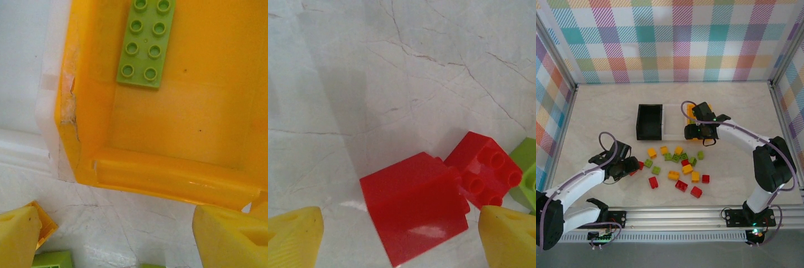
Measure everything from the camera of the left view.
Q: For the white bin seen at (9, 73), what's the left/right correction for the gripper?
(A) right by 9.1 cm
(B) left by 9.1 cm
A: B
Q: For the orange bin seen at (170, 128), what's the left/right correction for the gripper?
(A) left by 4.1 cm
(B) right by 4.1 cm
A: B
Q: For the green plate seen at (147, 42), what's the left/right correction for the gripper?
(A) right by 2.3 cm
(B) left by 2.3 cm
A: A
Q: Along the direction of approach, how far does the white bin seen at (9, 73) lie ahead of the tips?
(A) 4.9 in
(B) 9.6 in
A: A
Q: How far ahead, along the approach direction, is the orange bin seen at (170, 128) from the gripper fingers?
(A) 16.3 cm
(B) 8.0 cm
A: B
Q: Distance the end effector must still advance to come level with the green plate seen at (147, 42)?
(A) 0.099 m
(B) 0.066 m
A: A
